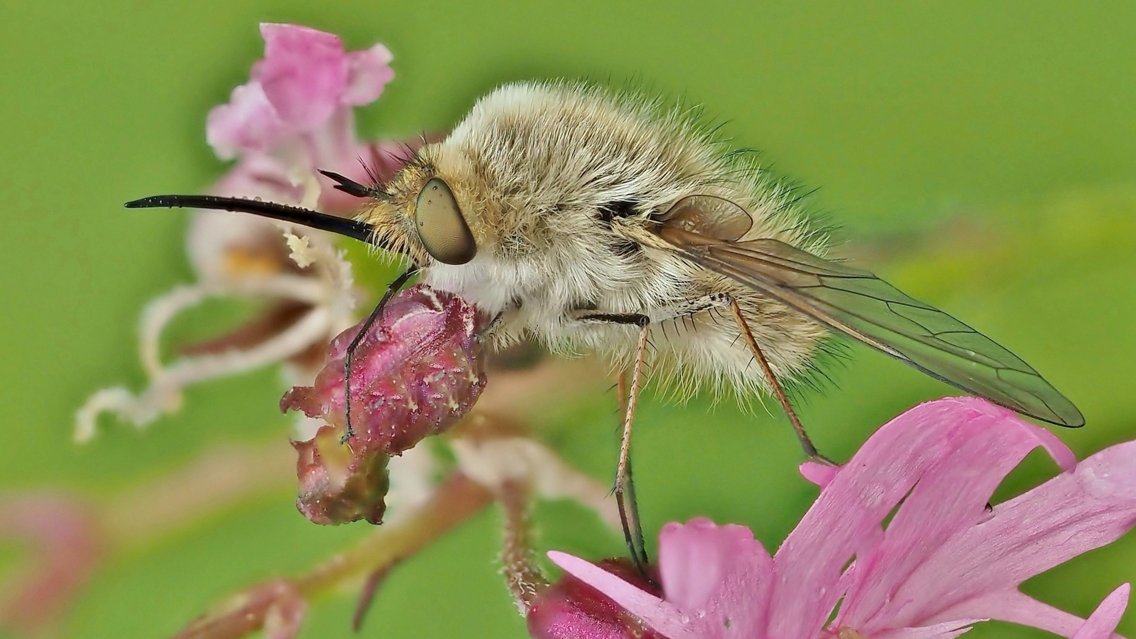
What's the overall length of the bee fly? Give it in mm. 17
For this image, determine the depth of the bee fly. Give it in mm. 30
